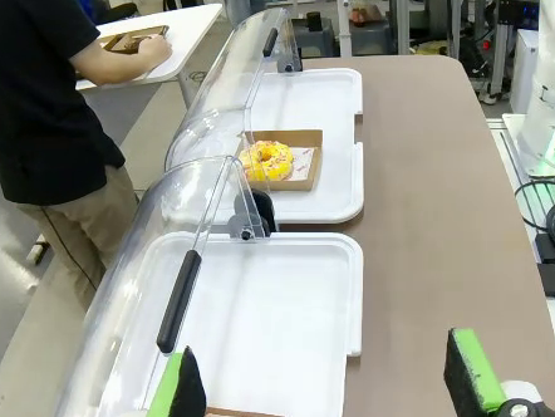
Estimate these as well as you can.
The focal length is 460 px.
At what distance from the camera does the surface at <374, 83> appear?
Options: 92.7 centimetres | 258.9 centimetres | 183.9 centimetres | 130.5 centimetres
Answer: 92.7 centimetres
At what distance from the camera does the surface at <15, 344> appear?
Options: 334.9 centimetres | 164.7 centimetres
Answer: 164.7 centimetres
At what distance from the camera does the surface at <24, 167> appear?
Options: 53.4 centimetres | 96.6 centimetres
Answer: 96.6 centimetres
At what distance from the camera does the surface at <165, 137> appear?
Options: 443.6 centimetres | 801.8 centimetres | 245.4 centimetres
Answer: 245.4 centimetres
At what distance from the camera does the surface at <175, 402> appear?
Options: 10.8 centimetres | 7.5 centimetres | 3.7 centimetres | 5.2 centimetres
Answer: 10.8 centimetres
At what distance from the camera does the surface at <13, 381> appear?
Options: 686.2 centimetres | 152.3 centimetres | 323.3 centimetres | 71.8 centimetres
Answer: 152.3 centimetres
